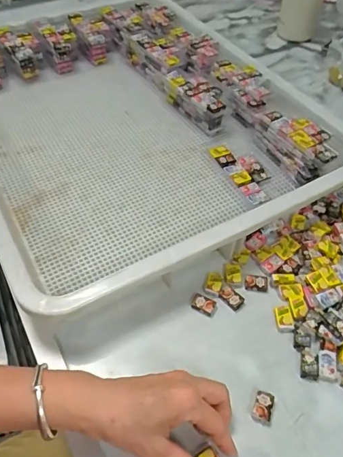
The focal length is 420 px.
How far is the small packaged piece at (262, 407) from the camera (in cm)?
40.1
